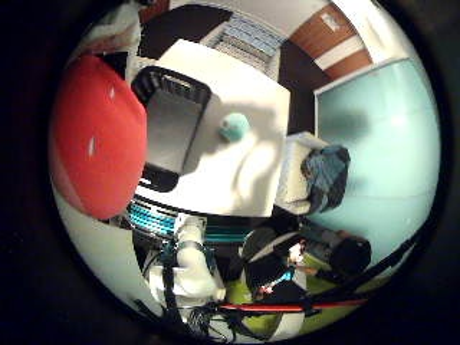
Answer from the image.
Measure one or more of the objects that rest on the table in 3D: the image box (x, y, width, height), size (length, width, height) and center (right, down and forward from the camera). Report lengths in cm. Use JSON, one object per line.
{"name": "light green ball", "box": [218, 112, 32, 30], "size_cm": [10.8, 9.7, 9.9], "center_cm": [1.0, -17.8, 40.4]}

